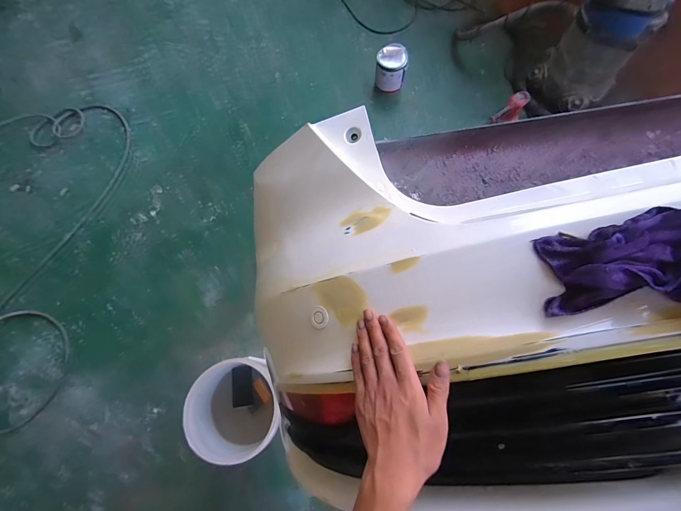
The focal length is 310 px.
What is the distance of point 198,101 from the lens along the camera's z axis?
1752mm

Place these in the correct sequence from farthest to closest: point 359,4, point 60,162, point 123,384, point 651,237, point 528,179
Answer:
point 359,4 → point 60,162 → point 123,384 → point 528,179 → point 651,237

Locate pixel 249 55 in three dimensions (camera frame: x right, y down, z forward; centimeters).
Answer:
(-53.9, -118.1, 184.0)

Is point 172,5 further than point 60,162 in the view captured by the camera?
Yes

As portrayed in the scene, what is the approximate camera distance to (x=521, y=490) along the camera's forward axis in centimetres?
36.1

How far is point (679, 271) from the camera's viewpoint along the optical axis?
0.306m

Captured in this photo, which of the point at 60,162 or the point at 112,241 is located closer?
the point at 112,241

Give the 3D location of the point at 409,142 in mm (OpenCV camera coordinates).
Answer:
(130, -214, 591)

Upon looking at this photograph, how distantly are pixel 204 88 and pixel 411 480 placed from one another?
2070 mm

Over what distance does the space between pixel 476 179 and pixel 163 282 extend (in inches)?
54.11

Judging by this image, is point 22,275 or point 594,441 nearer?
point 594,441

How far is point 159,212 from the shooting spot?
60.10 inches

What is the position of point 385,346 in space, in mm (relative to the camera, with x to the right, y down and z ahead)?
(56, 111, 381)

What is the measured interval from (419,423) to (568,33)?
1759 millimetres

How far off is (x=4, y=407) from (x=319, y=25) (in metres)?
2.420

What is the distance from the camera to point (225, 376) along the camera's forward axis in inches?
42.88

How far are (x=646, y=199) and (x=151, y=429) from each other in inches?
62.69

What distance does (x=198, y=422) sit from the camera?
96.9 cm

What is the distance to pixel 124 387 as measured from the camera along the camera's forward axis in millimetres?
1277

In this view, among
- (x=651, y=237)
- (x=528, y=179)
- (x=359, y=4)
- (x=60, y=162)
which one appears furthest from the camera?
(x=359, y=4)

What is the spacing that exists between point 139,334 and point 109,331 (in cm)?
13.4

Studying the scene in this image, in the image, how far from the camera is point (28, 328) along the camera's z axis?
1350 mm

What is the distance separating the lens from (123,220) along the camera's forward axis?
60.36 inches
